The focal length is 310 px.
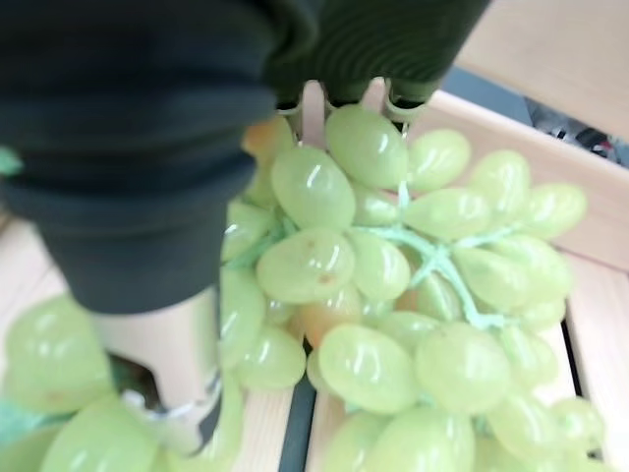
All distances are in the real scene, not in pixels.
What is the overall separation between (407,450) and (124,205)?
0.094m

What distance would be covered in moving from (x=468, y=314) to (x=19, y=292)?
0.582 feet

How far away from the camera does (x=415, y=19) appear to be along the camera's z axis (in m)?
0.064

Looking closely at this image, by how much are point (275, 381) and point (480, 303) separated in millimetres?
78

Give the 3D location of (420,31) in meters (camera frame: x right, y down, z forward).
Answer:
(0.026, -0.048, 0.068)

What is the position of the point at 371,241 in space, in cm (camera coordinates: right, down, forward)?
(2.4, -0.3, 10.3)

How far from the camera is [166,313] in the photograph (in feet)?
0.171

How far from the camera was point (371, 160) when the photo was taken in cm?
10.4

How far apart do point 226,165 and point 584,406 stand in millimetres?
146

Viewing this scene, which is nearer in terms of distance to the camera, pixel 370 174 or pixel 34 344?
pixel 34 344

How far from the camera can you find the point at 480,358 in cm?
8.1

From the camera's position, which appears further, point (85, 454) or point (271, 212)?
point (271, 212)

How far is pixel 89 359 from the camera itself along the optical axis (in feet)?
0.260

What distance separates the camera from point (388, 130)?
0.105m

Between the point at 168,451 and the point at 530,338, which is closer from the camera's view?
the point at 168,451

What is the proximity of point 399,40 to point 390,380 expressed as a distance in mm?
88

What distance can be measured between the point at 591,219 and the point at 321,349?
0.185 meters

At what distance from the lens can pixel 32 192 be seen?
40mm

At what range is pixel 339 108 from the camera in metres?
0.109

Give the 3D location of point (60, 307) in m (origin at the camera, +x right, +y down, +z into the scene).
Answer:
(-0.062, 0.015, 0.081)

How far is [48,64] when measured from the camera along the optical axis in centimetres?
3.6
